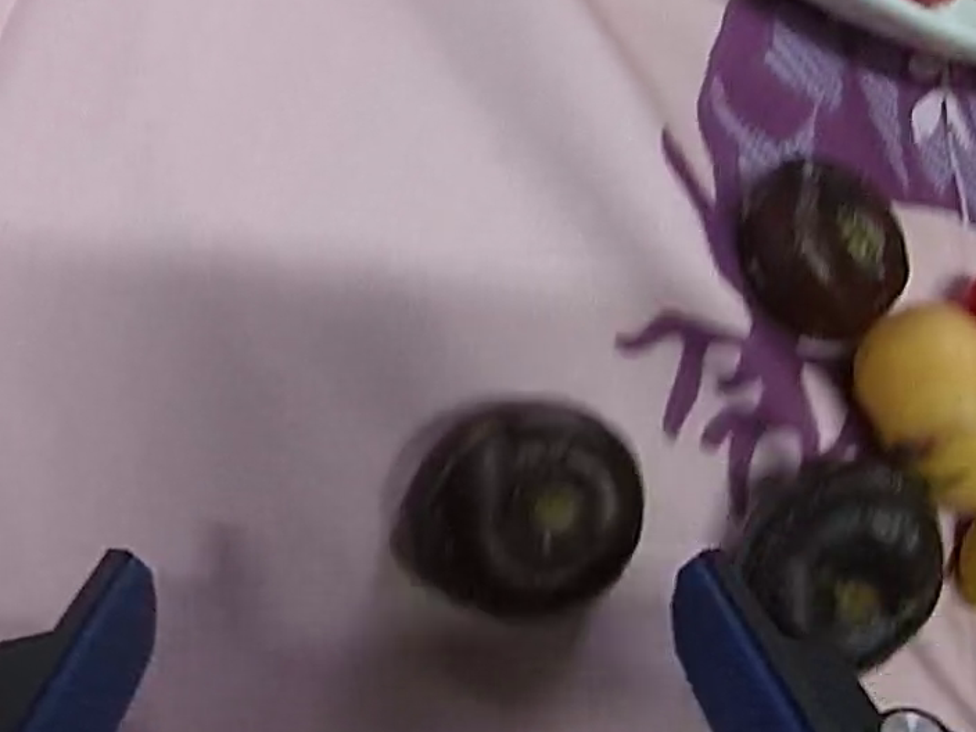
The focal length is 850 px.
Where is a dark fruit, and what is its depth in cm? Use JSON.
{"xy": [519, 502], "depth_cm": 14.3}
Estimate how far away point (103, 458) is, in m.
0.153
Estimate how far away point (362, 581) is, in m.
0.154
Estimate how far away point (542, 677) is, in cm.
15.3
